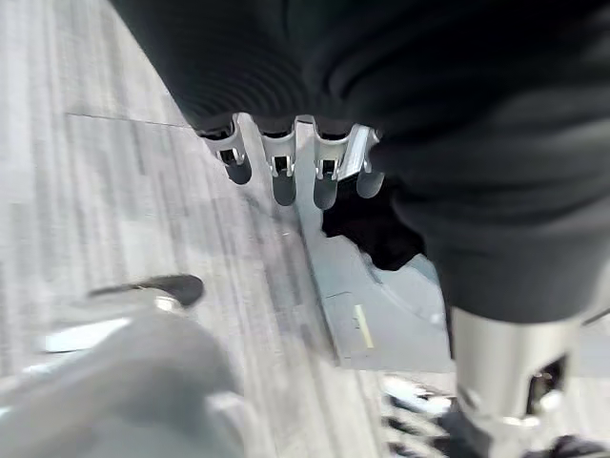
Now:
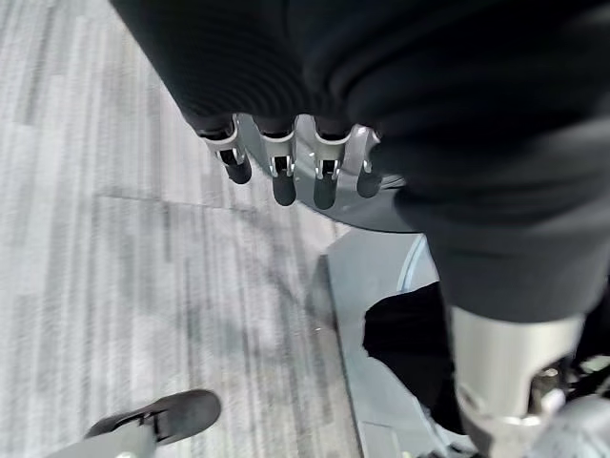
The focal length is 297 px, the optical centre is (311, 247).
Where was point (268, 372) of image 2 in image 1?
[245, 266]
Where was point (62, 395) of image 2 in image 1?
[68, 281]
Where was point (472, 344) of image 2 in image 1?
on the gripper
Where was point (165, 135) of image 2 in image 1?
[122, 58]
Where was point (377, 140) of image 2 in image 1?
on the gripper
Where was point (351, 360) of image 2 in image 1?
[316, 256]
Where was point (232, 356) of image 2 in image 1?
[212, 253]
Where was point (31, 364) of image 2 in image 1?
[36, 257]
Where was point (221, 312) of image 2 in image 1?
[198, 219]
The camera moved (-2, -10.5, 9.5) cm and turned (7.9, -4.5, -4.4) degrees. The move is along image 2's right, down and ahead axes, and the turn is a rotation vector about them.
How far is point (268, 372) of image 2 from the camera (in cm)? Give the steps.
Same point in image 1: (245, 266)
Lens distortion: small
Corrected for the turn = (245, 266) rotated by (-7.9, 4.5, 4.4) degrees = (265, 303)
Disparity in y = 303 - 372 = -69 px
Pixels from centre = 303 - 247 = 56 px
Depth = (focal length · move down - pixels from centre · move ahead) / disparity = (297 · (-10.5) - 56 · 9.5) / (-69) = (-3118.5 - 532) / (-69) = -3650.5 / (-69) = 52.9 cm
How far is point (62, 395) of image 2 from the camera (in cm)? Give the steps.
Same point in image 1: (68, 281)
Lens distortion: small
Corrected for the turn = (68, 281) rotated by (-7.9, 4.5, 4.4) degrees = (97, 303)
Disparity in y = 303 - 395 = -92 px
Pixels from centre = 303 - 247 = 56 px
Depth = (focal length · move down - pixels from centre · move ahead) / disparity = (297 · (-10.5) - 56 · 9.5) / (-92) = (-3118.5 - 532) / (-92) = -3650.5 / (-92) = 39.7 cm
